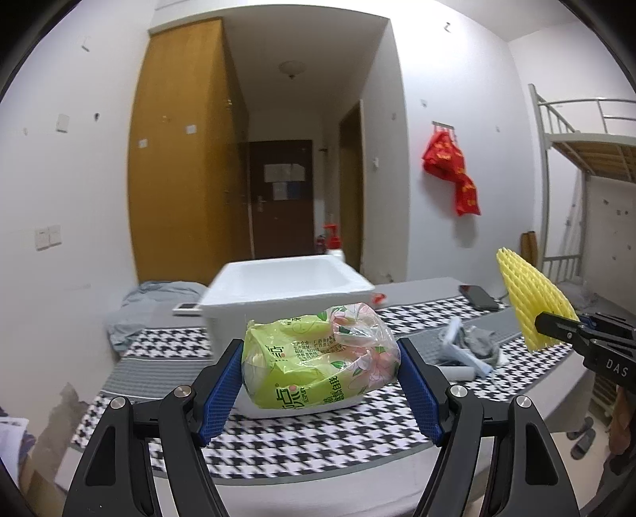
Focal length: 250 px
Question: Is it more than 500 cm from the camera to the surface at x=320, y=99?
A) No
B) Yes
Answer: A

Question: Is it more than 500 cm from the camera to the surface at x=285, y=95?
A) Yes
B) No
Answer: B

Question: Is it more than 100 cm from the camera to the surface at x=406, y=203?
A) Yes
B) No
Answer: A

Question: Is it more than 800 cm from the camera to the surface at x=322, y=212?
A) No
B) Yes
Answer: A

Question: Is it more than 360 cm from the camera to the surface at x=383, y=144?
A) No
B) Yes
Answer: A

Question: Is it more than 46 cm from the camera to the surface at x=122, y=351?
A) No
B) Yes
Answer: B

